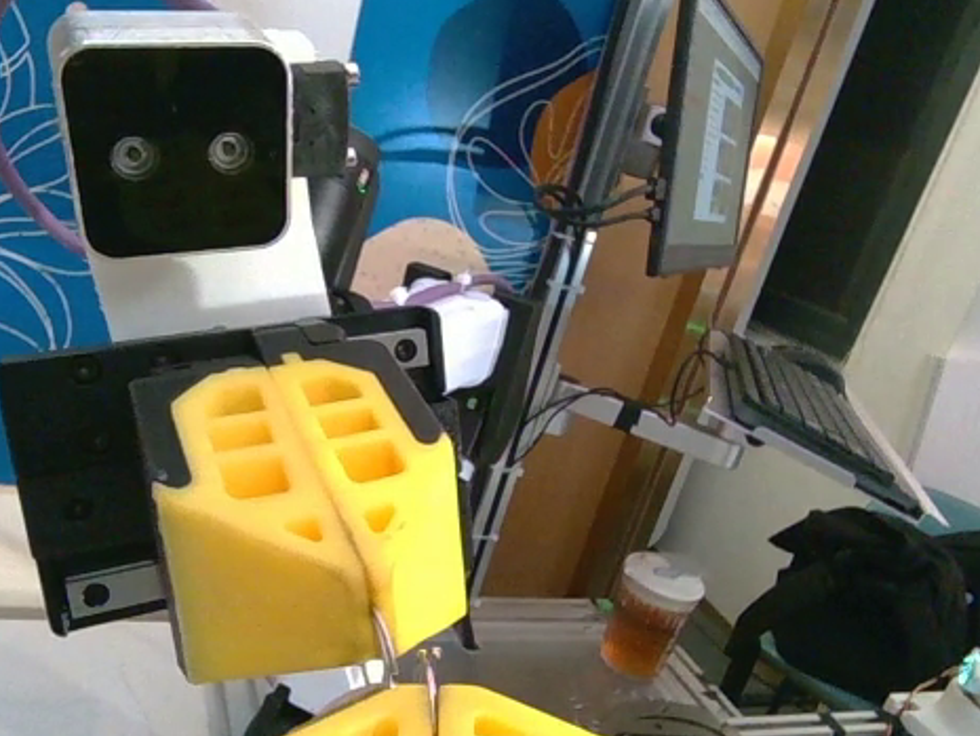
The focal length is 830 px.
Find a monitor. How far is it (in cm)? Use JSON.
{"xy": [715, 62], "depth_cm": 69.6}
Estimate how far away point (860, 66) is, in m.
2.427
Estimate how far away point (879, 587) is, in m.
1.602
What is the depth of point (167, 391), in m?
0.154
